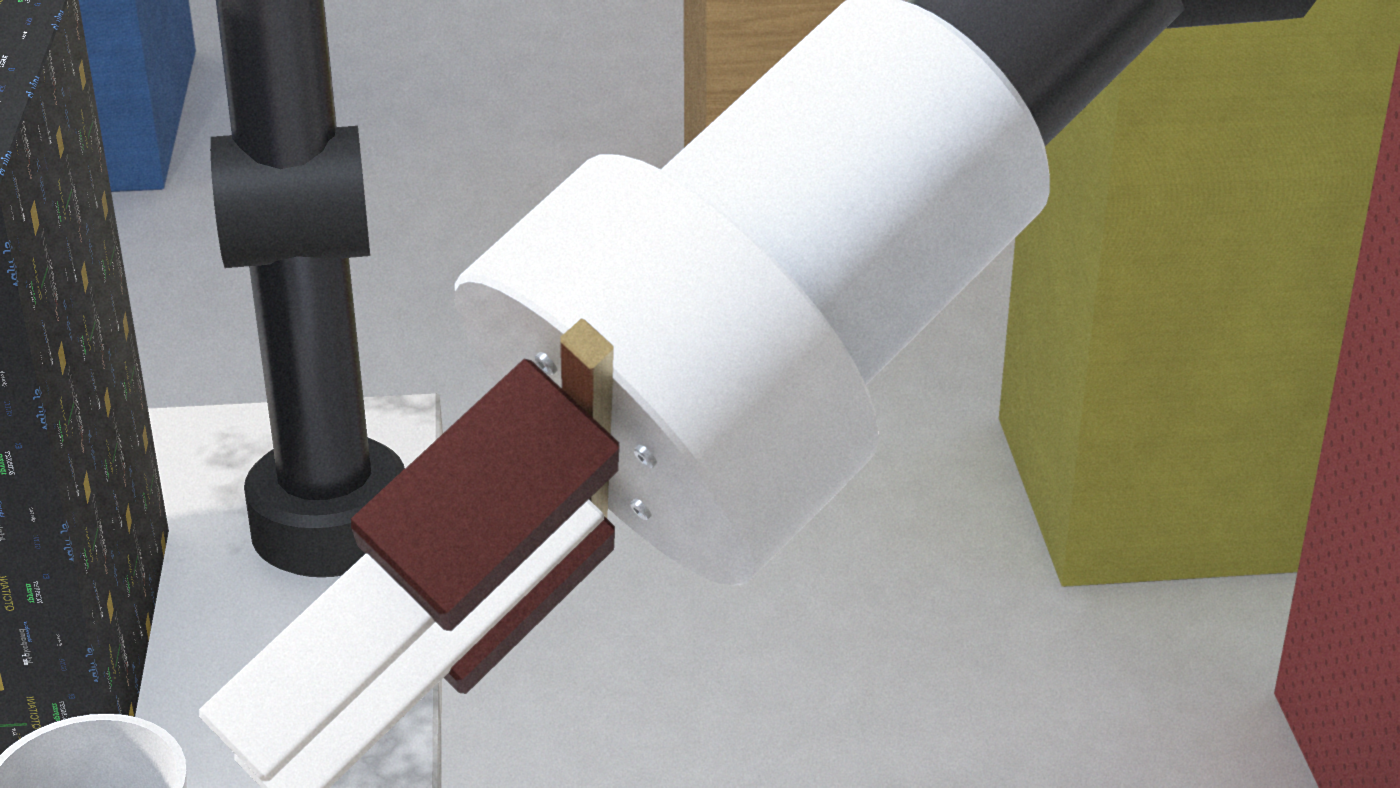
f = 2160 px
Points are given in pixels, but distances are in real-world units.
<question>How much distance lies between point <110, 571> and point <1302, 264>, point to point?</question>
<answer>~4.8 feet.</answer>
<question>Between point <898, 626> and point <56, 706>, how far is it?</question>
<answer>~4.8 feet.</answer>
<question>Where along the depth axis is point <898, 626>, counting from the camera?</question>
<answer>~7.3 feet.</answer>
